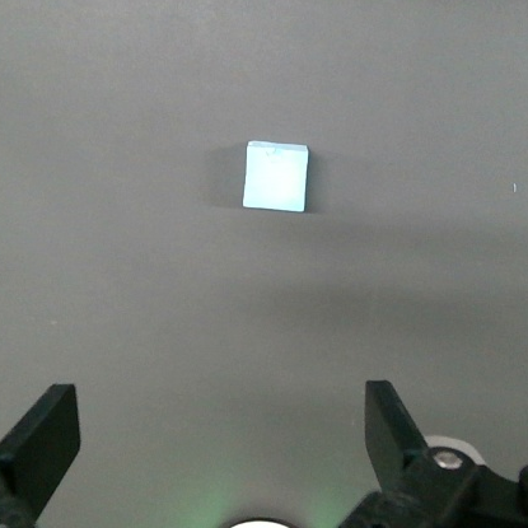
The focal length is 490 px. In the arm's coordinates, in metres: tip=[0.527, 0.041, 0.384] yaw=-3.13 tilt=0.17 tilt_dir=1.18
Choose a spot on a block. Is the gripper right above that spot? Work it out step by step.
Block: at (277, 166)
Spot straight below the gripper: (268, 198)
Offset right in the image ≈ 0.011 m
Offset up in the image ≈ 0.043 m
Image right, in the arm's axes = (cos(yaw), sin(yaw)) = (cos(-3.13), sin(-3.13)) = (-1.000, -0.012)
Image up, in the arm's axes = (-sin(yaw), cos(yaw)) = (0.012, -1.000)
Move = offset right * image right + offset up * image up = 0.011 * (-1.000, -0.012) + 0.043 * (0.012, -1.000) = (-0.010, -0.043) m
Target = tip + move = (0.527, 0.041) + (-0.010, -0.043) = (0.517, -0.002) m
Distance to move = sqrt((-0.010)^2 + (-0.043)^2) = 0.044 m
Lined up (within 0.02 m)? 0.044 >= 0.02, so no
